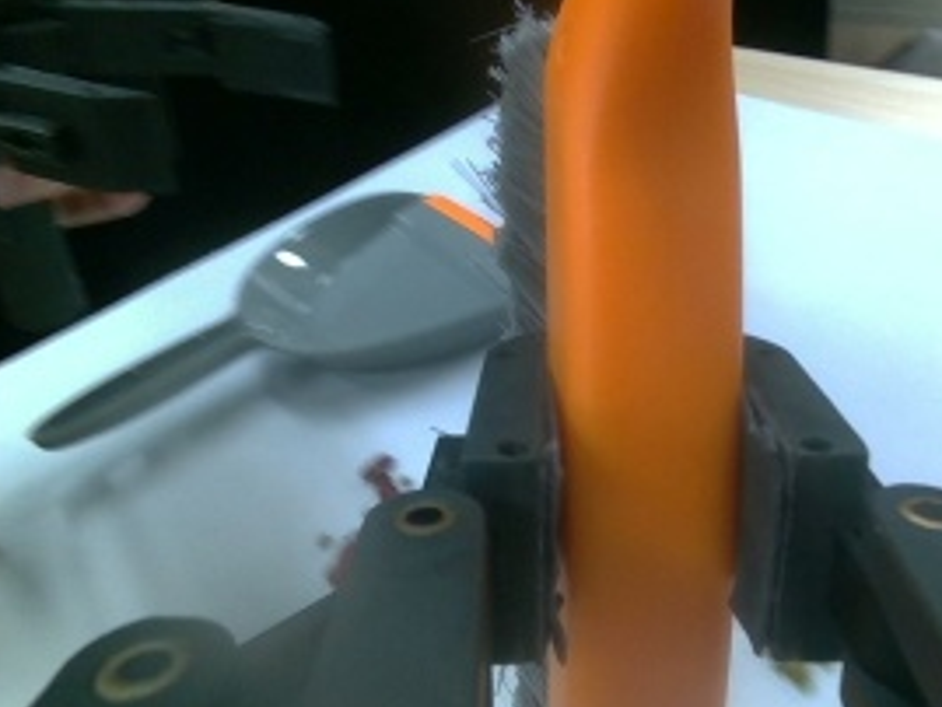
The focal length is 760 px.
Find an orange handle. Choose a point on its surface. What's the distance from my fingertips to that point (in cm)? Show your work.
Where the fingertips would meet: pixel (622, 392), depth ≈ 11.2 cm
Orange handle: pixel (642, 138), depth ≈ 7.9 cm
Ahead = object depth - fingertip depth = 7.9 - 11.2 = -3.3 cm
Right of the fingertips ≈ -0.1 cm
Down from the fingertips ≈ -2.8 cm
Total distance = sqrt(ahead^2 + right^2 + down^2) = sqrt((-3.3)^2 + (-0.1)^2 + (-2.8)^2) = 4.3 cm
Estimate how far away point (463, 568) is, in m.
0.062
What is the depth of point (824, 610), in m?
0.077
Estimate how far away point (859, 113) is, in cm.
48.4
